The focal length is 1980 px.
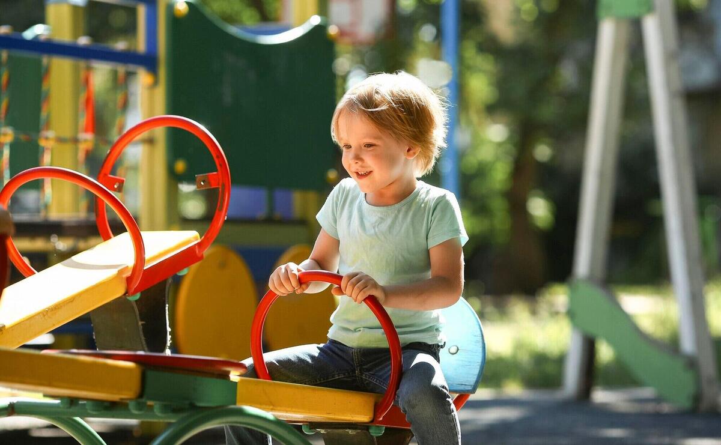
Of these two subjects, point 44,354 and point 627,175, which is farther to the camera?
point 627,175

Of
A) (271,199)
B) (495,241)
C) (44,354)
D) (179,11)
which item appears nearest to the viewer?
(44,354)

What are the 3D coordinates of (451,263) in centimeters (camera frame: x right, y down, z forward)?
(21, 10, 459)

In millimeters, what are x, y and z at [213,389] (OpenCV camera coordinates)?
(-284, 323, 3836)

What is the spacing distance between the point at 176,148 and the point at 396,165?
4171mm

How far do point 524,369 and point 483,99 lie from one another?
544 inches

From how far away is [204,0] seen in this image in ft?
72.2

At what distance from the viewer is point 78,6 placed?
12.1m

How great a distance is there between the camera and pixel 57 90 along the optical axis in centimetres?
1203

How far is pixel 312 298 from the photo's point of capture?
9187 mm

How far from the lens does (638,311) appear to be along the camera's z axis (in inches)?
910

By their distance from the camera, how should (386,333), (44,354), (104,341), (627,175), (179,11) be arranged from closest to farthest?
1. (44,354)
2. (386,333)
3. (104,341)
4. (179,11)
5. (627,175)

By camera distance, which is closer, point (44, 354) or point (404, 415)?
point (44, 354)

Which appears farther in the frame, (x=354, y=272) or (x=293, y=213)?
(x=293, y=213)

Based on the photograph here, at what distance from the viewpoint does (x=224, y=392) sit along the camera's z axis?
12.7 ft

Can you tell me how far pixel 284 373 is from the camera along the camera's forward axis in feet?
15.4

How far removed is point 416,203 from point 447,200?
0.28 feet

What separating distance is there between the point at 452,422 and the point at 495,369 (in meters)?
10.2

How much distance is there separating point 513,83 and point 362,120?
21908 millimetres

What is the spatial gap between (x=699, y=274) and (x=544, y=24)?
1632 centimetres

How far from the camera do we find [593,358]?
39.4 ft

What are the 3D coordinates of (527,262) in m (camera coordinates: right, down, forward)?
(2.65, 0.63, 31.37)

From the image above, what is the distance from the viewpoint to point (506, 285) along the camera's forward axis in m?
31.6
